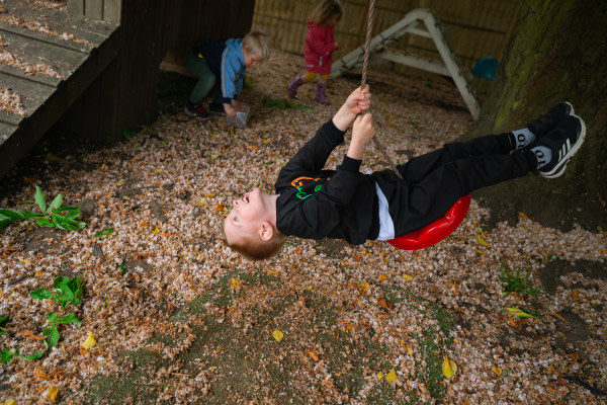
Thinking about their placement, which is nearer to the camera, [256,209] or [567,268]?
[256,209]

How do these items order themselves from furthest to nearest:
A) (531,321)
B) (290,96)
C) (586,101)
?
(290,96)
(586,101)
(531,321)

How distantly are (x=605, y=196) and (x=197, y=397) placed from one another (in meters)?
3.72

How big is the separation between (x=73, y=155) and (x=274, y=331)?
2502 mm

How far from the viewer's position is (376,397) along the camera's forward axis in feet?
7.50

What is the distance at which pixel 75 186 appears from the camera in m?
3.37

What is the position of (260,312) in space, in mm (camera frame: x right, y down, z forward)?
(-266, 680, 2645)

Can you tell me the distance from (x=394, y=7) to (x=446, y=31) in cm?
234

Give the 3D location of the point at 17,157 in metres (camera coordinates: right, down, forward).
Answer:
(-1.96, -0.31, 2.93)

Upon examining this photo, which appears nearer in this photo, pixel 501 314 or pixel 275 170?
pixel 501 314

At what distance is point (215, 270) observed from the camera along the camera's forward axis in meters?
2.90

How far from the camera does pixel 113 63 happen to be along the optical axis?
12.2ft

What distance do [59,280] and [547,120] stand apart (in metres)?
3.08

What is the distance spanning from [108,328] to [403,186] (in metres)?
1.82

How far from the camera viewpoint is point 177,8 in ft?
14.1

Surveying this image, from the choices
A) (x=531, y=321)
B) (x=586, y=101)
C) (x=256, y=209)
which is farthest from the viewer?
(x=586, y=101)

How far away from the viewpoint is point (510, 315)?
288 centimetres

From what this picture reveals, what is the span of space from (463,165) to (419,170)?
0.29 meters

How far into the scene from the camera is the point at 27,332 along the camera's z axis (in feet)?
7.32

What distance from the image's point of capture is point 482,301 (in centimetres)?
299

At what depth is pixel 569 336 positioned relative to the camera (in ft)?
9.04

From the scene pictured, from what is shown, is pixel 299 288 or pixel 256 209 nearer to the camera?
pixel 256 209

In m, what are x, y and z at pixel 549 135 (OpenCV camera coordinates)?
(1.41, -0.39, 2.45)
